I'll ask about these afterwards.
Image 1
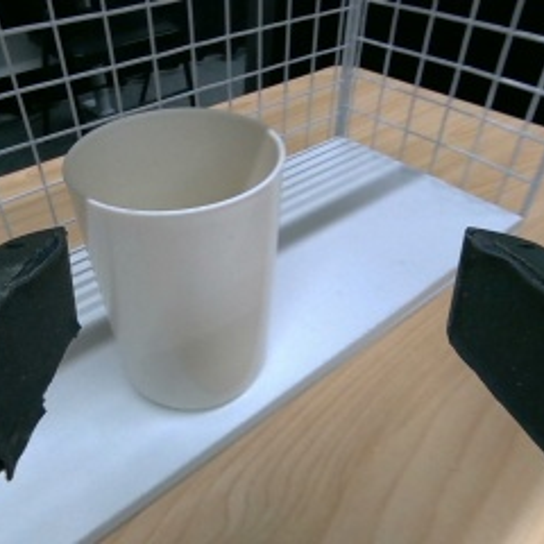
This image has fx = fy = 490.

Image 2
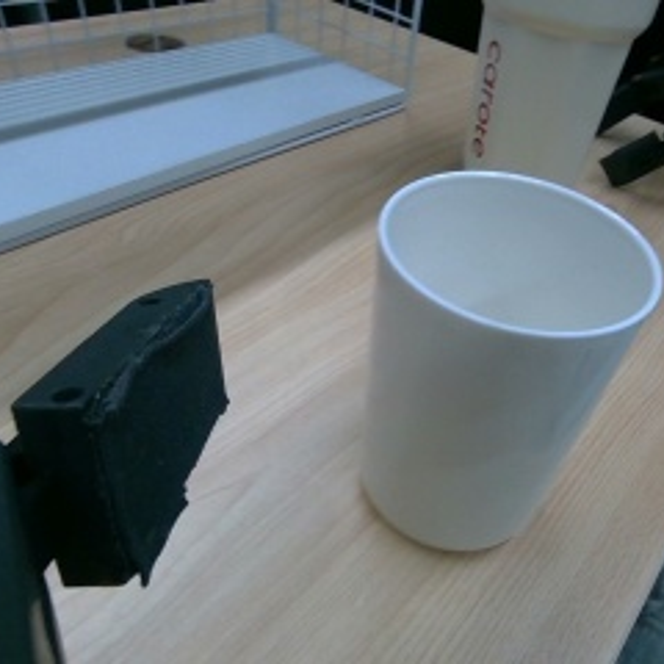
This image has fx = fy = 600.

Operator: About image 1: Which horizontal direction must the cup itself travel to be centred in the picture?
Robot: right
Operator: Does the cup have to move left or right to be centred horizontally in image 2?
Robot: left
